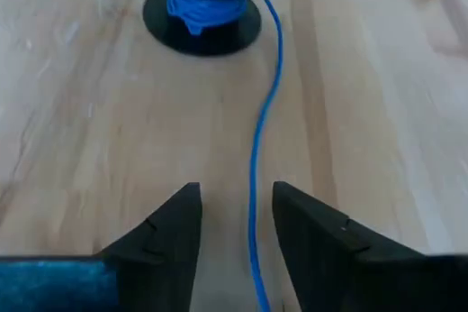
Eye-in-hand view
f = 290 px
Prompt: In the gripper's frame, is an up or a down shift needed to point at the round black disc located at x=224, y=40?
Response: up

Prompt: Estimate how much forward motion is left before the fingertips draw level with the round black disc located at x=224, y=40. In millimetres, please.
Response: about 65 millimetres

